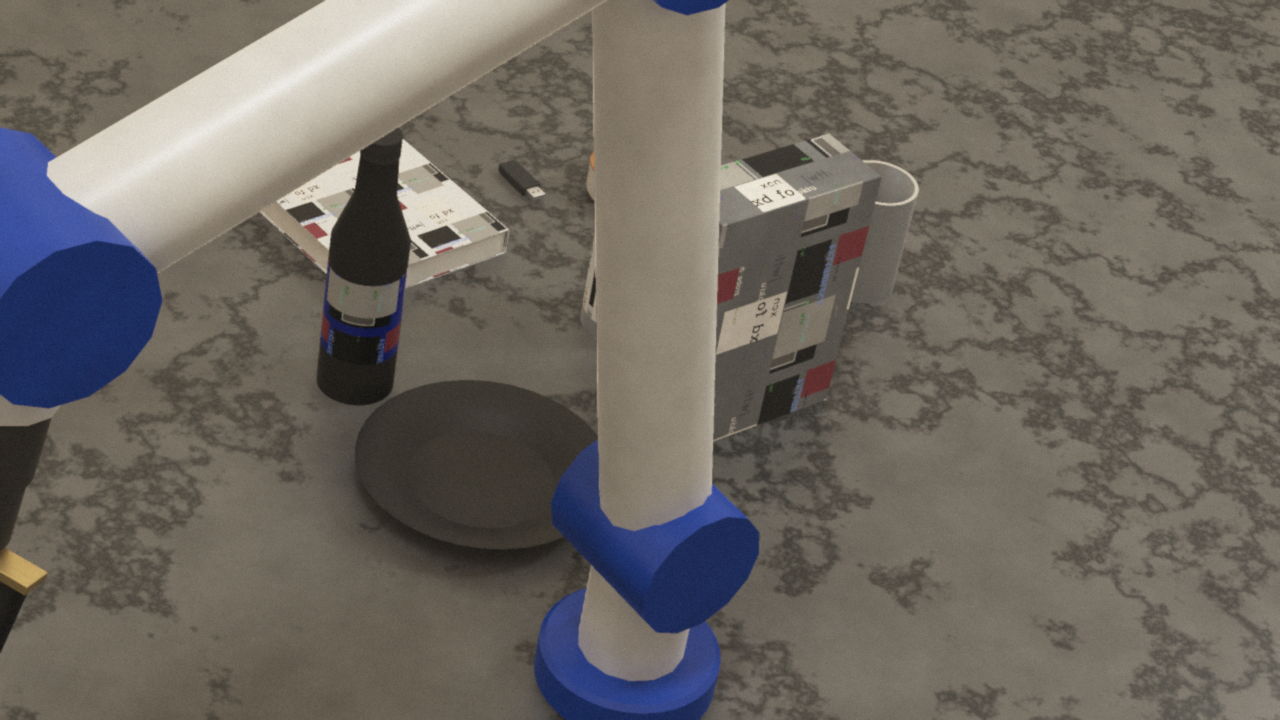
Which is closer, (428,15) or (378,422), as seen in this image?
(428,15)

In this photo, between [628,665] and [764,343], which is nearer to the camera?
[628,665]

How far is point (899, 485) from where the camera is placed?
82.77 inches

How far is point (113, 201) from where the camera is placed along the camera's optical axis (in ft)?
4.286

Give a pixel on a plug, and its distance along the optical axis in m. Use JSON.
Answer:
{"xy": [521, 179], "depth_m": 2.339}

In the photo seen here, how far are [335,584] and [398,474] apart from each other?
0.407ft

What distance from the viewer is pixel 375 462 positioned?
6.581 ft

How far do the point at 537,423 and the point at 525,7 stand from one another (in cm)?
72.7

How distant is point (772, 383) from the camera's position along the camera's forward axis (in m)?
2.112

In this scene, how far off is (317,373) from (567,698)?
39.2 cm

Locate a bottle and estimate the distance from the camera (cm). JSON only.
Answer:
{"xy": [366, 282], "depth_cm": 200.7}

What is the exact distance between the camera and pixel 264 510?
1969 mm

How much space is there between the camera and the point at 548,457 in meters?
2.056

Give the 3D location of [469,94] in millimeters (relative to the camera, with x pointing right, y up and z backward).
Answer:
(-155, 241, -2450)

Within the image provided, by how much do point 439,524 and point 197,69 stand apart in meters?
0.635

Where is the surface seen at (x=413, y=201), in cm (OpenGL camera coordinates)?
(-19.0, 13.3, -226.1)

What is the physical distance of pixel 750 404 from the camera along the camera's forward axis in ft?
6.925

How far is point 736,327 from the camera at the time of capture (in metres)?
2.039

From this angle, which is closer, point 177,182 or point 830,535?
point 177,182
